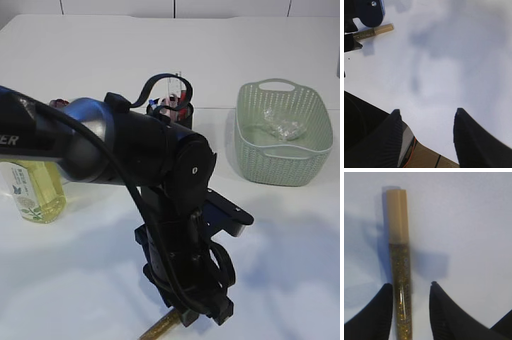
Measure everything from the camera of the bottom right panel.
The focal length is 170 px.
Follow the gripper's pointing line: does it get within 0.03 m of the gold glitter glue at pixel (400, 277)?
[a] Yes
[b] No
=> a
